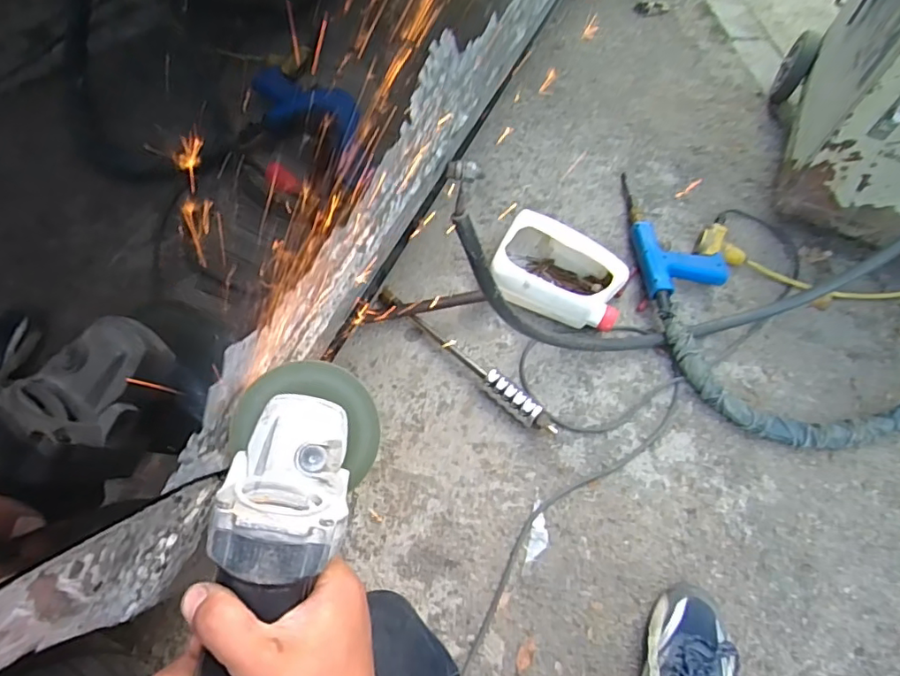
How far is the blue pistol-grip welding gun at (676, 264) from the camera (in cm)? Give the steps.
Edges: (622, 173), (657, 297)
Real span ≈ 24.7 cm
Span in the image = √((657 − 622)² + (297 − 173)²) = 129 px
Focal length ≈ 540 px
Depth = focal length × real span / span in the image = 540 × 24.7 / 129 = 103.4 cm
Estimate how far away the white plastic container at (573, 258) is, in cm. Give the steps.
Edges: (491, 260), (618, 312)
Real span ≈ 24.6 cm
Span in the image = √((618 − 491)² + (312 − 260)²) = 137 px
Depth = focal length × real span / span in the image = 540 × 24.6 / 137 = 97.0 cm
